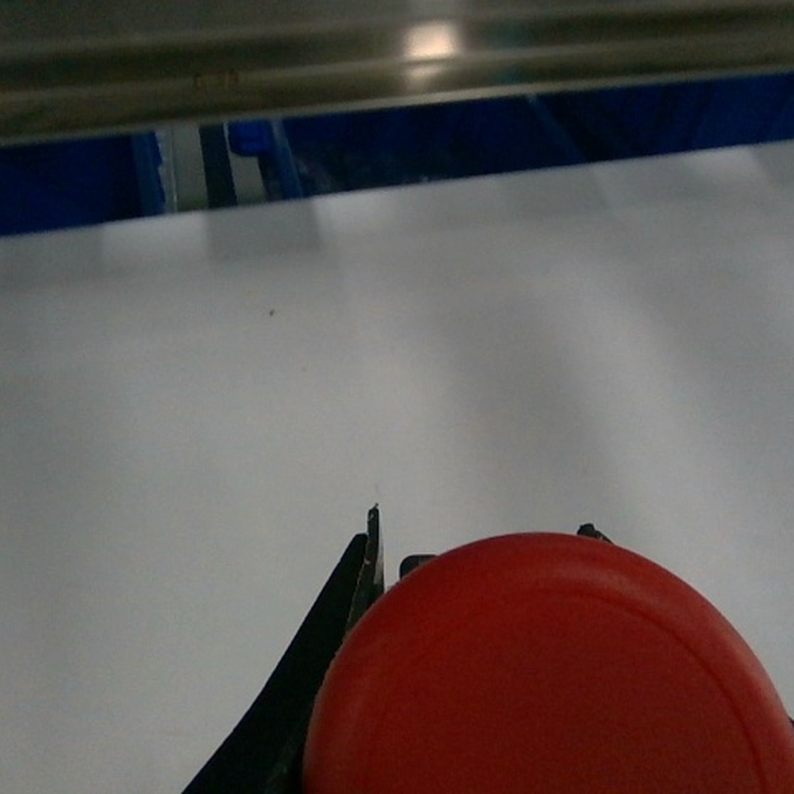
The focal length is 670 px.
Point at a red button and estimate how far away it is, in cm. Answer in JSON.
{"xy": [553, 660], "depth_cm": 5.7}
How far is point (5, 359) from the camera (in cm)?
28.2
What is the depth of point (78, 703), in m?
0.22
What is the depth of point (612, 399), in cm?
30.0
